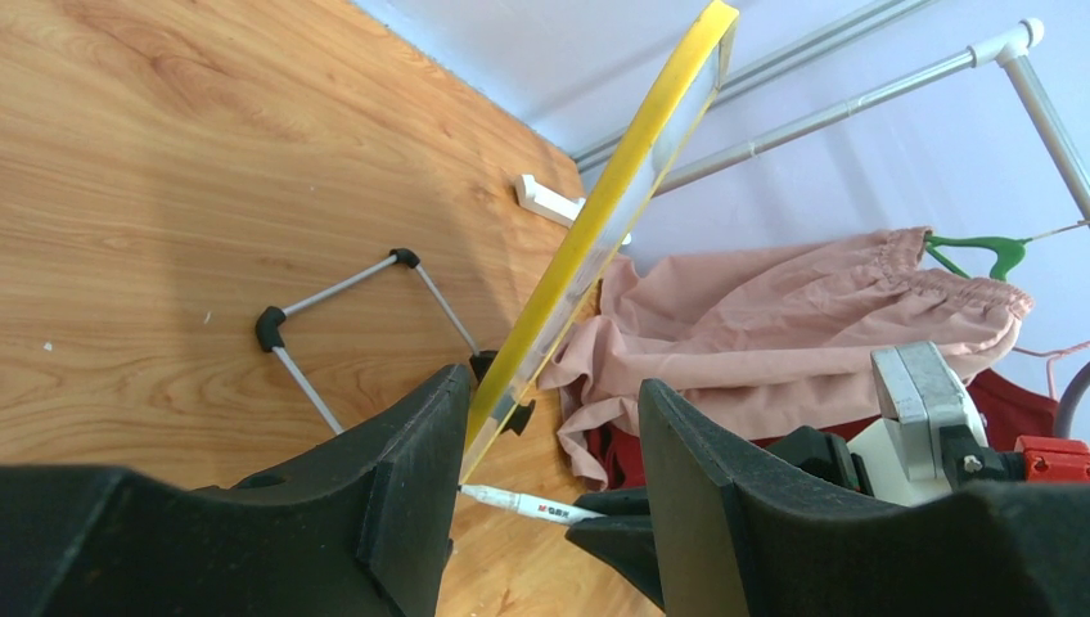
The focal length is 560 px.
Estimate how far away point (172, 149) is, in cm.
27.4
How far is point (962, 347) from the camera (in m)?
0.444
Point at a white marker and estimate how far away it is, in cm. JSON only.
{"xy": [523, 504], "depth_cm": 26.6}
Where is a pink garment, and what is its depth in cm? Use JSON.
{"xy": [755, 327], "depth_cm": 62.2}
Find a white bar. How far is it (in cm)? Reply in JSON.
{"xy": [278, 350], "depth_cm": 28.6}
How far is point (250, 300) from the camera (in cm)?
28.5
